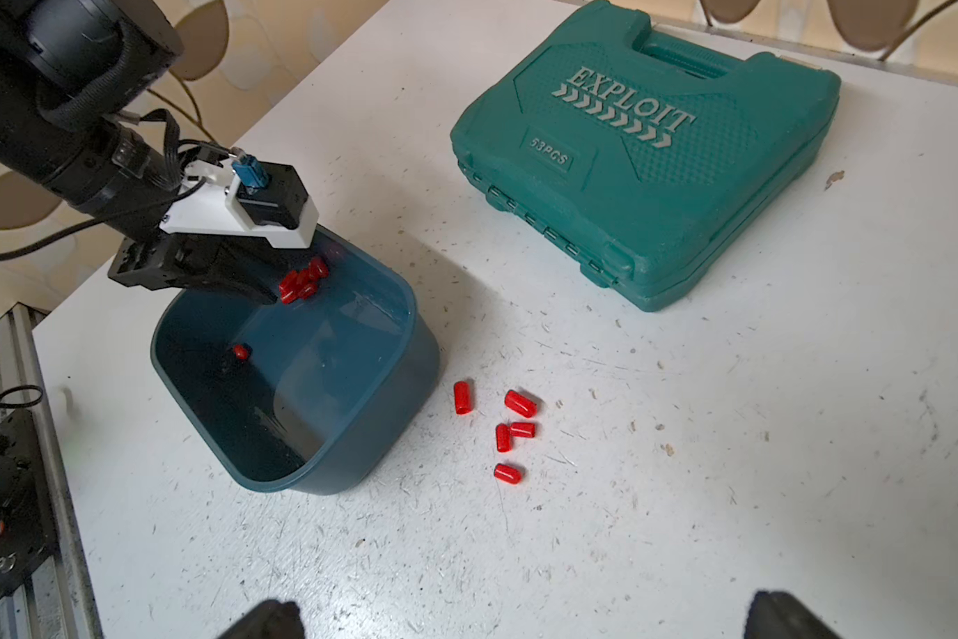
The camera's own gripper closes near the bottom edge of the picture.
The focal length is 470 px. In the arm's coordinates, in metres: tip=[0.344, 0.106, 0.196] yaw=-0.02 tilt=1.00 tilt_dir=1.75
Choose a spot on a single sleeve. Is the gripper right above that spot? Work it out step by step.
Single sleeve: at (241, 351)
Going straight down, the gripper lands at: (614, 637)
Gap right in the picture ≈ -0.322 m
Gap up in the picture ≈ 0.214 m
Picture right, in the arm's axes = (cos(yaw), sin(yaw)) = (cos(-0.02), sin(-0.02)) = (1.000, -0.020)
Picture up, in the arm's axes = (-sin(yaw), cos(yaw)) = (0.020, 1.000)
Move = gap right × picture right + gap up × picture up = -0.322 × (1.000, -0.020) + 0.214 × (0.020, 1.000) = (-0.318, 0.220) m
Target = tip + move = (0.344, 0.106) + (-0.318, 0.220) = (0.026, 0.326) m
Distance to move = √((-0.318)² + 0.220²) = 0.387 m
Lined up (within 0.02 m)? 0.387 ≥ 0.02, so no
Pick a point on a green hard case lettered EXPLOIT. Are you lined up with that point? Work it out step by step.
Green hard case lettered EXPLOIT: at (646, 147)
Going straight down, the gripper lands at: (614, 637)
Gap right in the picture ≈ 0.053 m
Gap up in the picture ≈ 0.279 m
Picture right, in the arm's axes = (cos(yaw), sin(yaw)) = (cos(-0.02), sin(-0.02)) = (1.000, -0.020)
Picture up, in the arm's axes = (-sin(yaw), cos(yaw)) = (0.020, 1.000)
Move = gap right × picture right + gap up × picture up = 0.053 × (1.000, -0.020) + 0.279 × (0.020, 1.000) = (0.059, 0.278) m
Target = tip + move = (0.344, 0.106) + (0.059, 0.278) = (0.403, 0.384) m
Distance to move = √(0.059² + 0.278²) = 0.284 m
Lined up (within 0.02 m)? 0.284 ≥ 0.02, so no
